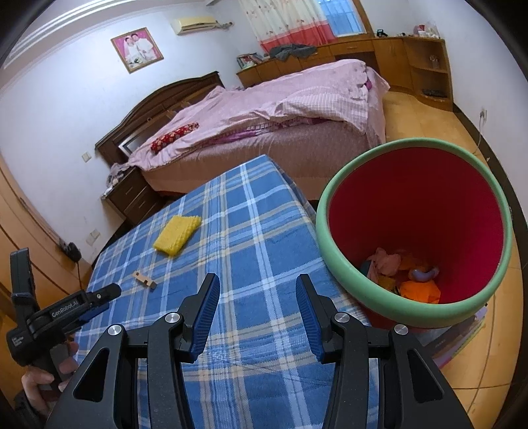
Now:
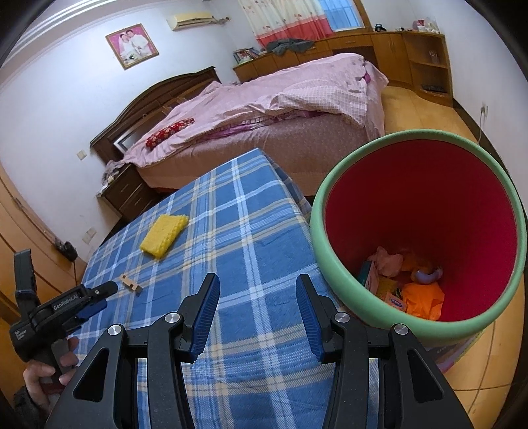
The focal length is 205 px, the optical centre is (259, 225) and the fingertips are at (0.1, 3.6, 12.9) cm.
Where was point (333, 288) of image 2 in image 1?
[338, 280]
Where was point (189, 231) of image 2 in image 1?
[202, 231]
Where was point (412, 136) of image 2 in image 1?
[410, 144]
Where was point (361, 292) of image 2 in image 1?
[365, 283]
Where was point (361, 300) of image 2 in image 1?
[365, 289]
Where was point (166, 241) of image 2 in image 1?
[181, 239]
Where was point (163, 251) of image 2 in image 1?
[177, 249]
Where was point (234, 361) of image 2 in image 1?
[248, 345]
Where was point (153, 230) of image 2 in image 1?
[166, 230]
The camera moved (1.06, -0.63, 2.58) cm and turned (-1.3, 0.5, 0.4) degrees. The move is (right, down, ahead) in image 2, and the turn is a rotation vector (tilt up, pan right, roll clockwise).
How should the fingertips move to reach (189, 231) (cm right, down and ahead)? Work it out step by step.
Same point in image 1: (202, 231)
Lens distortion: too large to triangulate
Depth ≈ 29.2 cm
Right of the camera ≈ -10.4 cm
Down from the camera ≈ 0.8 cm
From the fingertips = (right, down, depth) − fingertips = (-10.4, 0.8, 29.2) − (0.1, 3.6, 12.9) = (-10.5, -2.8, 16.3) cm
Is that point where the fingertips would close? no
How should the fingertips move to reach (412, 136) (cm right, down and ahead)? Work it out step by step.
Same point in image 1: (410, 144)
Lens distortion: too large to triangulate
Depth ≈ 18.8 cm
Right of the camera ≈ 19.6 cm
Down from the camera ≈ -11.5 cm
From the fingertips = (right, down, depth) − fingertips = (19.6, -11.5, 18.8) − (0.1, 3.6, 12.9) = (19.5, -15.1, 5.9) cm
Is that point where the fingertips would close? no
